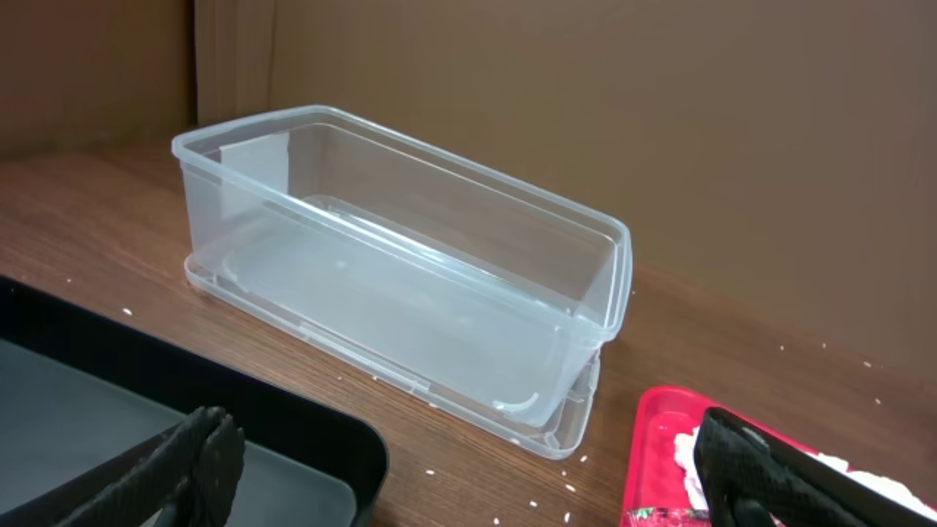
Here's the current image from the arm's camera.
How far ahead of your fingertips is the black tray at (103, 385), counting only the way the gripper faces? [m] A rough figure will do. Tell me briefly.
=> 0.14 m from the fingertips.
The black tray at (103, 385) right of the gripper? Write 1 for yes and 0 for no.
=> 0
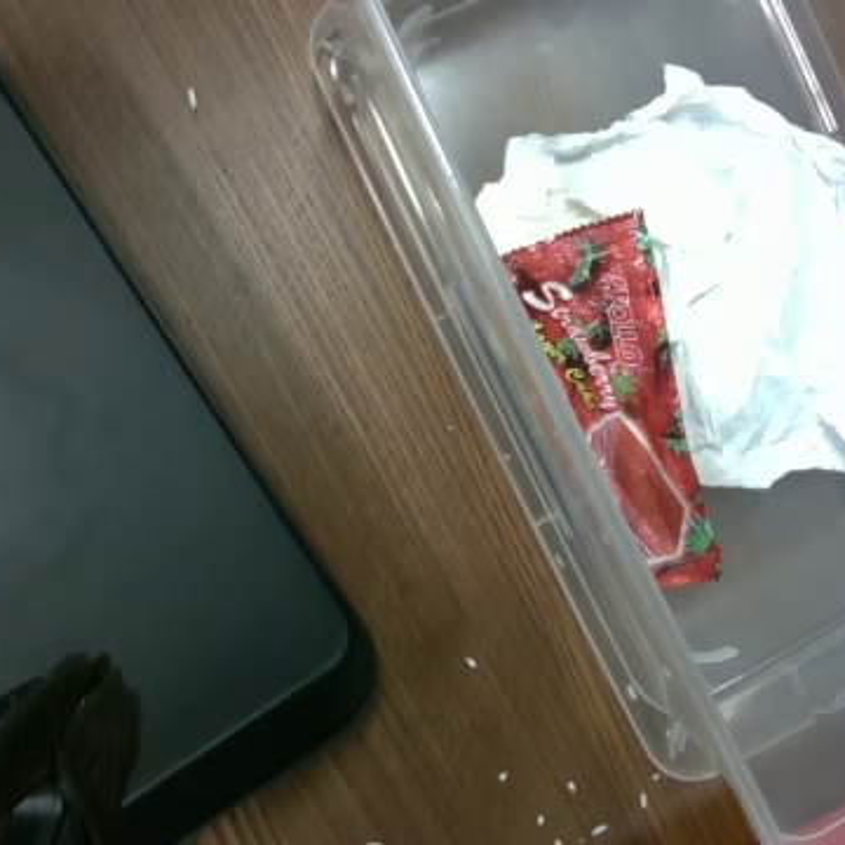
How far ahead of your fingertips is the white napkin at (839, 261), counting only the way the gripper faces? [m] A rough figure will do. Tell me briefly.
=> 0.22 m from the fingertips.
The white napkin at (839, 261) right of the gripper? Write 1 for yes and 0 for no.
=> 1
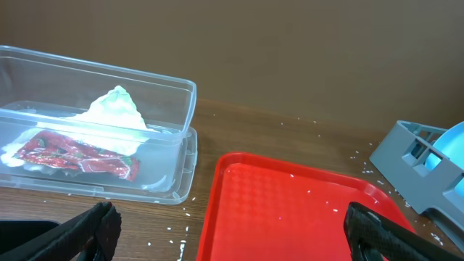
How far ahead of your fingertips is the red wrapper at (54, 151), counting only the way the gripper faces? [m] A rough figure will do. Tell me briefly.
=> 0.16 m from the fingertips.
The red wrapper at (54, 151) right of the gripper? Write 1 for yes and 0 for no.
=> 0
